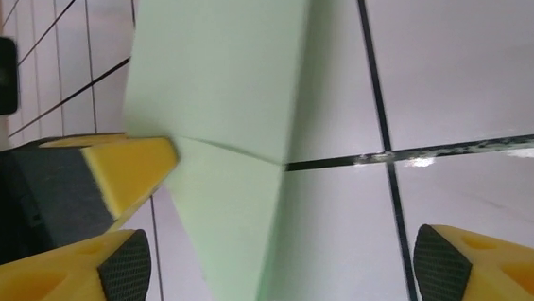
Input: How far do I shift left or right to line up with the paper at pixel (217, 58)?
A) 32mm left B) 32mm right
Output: A
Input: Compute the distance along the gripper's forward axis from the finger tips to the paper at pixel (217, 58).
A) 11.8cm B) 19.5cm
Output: A
